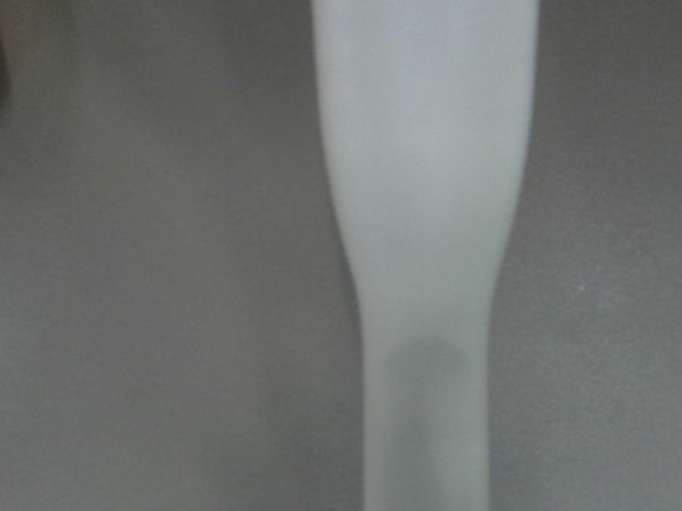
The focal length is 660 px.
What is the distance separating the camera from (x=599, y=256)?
0.225 meters

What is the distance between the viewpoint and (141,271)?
0.793 feet

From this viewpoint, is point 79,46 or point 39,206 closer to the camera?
point 79,46

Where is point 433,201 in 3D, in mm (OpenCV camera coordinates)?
(17, -10, 124)

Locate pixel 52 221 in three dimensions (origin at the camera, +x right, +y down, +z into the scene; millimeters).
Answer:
(-102, -12, 237)

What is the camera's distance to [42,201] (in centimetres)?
23.4

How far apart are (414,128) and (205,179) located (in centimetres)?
12.1

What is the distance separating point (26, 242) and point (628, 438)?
0.234m

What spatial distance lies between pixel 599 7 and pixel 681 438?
162mm

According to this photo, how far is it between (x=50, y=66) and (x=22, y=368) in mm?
121

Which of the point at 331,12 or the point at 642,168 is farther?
the point at 642,168

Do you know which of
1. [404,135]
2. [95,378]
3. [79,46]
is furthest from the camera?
[95,378]

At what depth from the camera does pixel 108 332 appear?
253 mm

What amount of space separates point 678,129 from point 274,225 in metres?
0.135

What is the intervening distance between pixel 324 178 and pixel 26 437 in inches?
6.58

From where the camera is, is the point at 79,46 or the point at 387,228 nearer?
the point at 387,228

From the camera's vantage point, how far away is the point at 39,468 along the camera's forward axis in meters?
0.282

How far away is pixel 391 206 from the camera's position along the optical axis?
0.125 m

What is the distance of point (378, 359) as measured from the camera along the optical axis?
0.449ft

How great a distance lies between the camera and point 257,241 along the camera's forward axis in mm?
234

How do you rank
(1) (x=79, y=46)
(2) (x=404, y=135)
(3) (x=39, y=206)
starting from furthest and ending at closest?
(3) (x=39, y=206) > (1) (x=79, y=46) > (2) (x=404, y=135)

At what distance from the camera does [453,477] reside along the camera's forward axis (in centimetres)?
13.5

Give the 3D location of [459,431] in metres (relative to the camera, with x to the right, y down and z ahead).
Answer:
(0.024, 0.036, 0.136)
